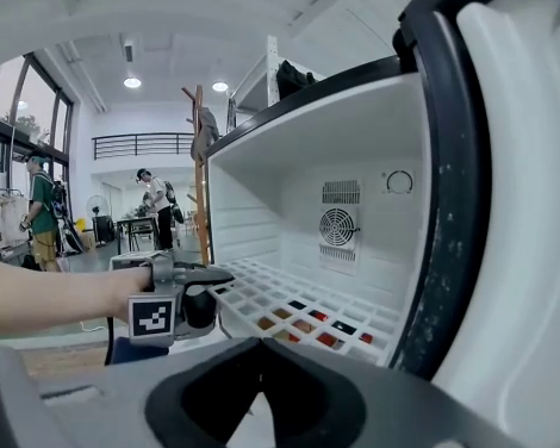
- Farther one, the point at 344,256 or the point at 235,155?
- the point at 344,256
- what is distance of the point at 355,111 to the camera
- 0.168 m
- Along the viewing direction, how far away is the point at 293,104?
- 0.189 m
